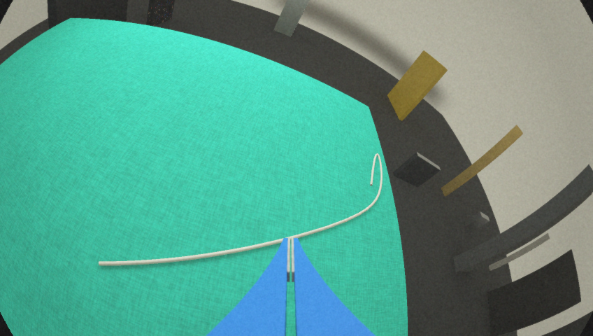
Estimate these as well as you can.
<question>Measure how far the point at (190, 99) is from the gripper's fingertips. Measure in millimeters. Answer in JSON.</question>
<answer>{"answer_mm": 281}</answer>
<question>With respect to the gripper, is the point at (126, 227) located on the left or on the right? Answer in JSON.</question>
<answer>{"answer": "left"}</answer>
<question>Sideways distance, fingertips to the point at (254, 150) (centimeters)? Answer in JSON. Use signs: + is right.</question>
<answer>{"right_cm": -5.1}</answer>
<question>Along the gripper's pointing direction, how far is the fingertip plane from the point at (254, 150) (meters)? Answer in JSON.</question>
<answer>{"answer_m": 0.169}</answer>
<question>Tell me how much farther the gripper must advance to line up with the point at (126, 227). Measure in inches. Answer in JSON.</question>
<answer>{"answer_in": 1.3}</answer>
